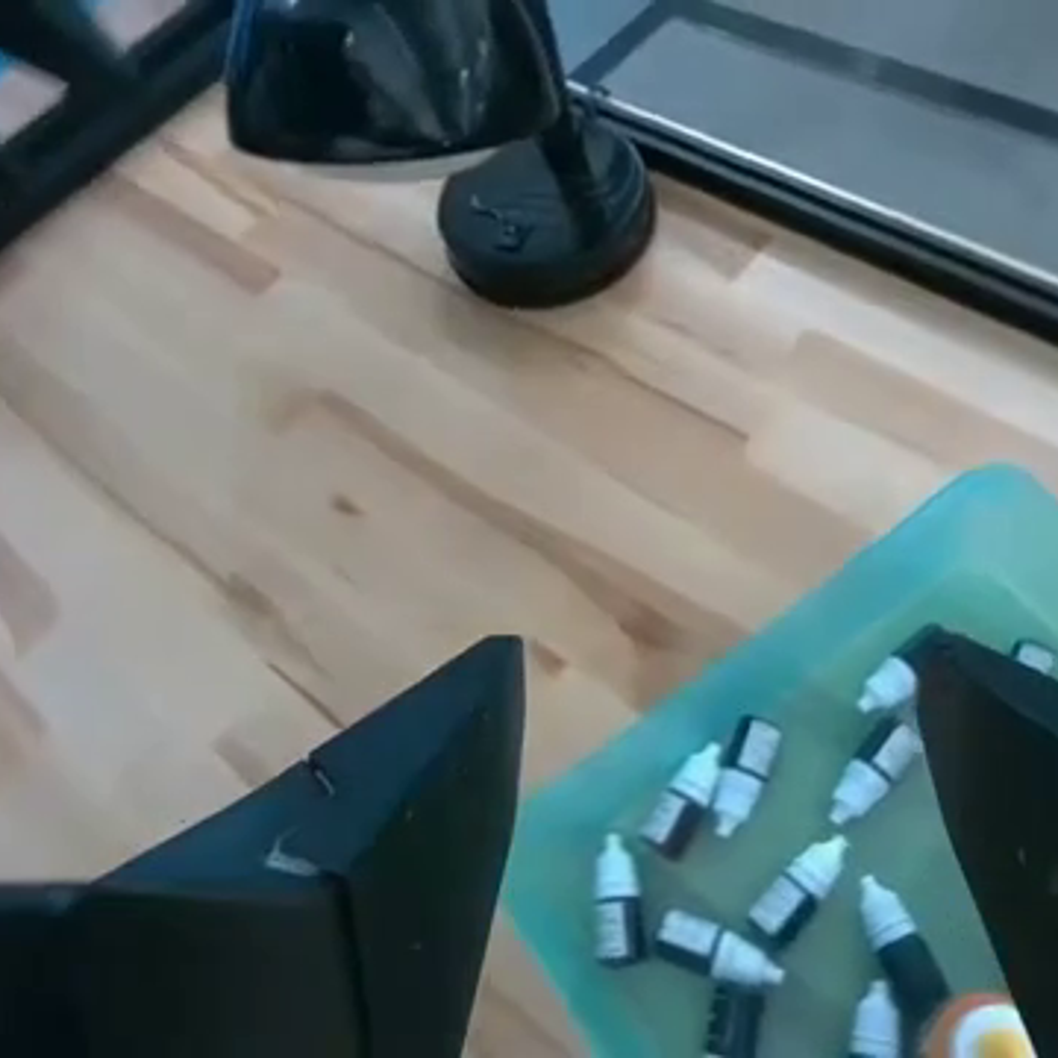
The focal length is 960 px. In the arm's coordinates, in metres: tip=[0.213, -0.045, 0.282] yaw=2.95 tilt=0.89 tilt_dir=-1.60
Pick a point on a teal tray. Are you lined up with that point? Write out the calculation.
Teal tray: at (991, 568)
Spot straight below the gripper: (834, 951)
Error right in the image: about 0.084 m
Error up in the image: about 0.157 m
Image right, in the arm's axes = (cos(yaw), sin(yaw)) = (cos(2.95), sin(2.95)) = (-0.982, 0.190)
Image up, in the arm's axes = (-sin(yaw), cos(yaw)) = (-0.190, -0.982)
Move = error right * image right + error up * image up = 0.084 * (-0.982, 0.190) + 0.157 * (-0.190, -0.982) = (-0.112, -0.138) m
Target = tip + move = (0.213, -0.045) + (-0.112, -0.138) = (0.101, -0.183) m
Length of the move = sqrt((-0.112)^2 + (-0.138)^2) = 0.178 m
Lined up (within 0.02 m)? 0.178 >= 0.02, so no
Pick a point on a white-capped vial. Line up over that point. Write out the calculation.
White-capped vial: at (783, 909)
Spot straight below the gripper: (834, 951)
Error right in the image: about -0.018 m
Error up in the image: about 0.015 m
Image right, in the arm's axes = (cos(yaw), sin(yaw)) = (cos(2.95), sin(2.95)) = (-0.982, 0.190)
Image up, in the arm's axes = (-sin(yaw), cos(yaw)) = (-0.190, -0.982)
Move = error right * image right + error up * image up = -0.018 * (-0.982, 0.190) + 0.015 * (-0.190, -0.982) = (0.015, -0.018) m
Target = tip + move = (0.213, -0.045) + (0.015, -0.018) = (0.228, -0.063) m
Length of the move = sqrt(0.015^2 + (-0.018)^2) = 0.023 m
Lined up to begin with (within 0.02 m)? 0.023 >= 0.02, so no
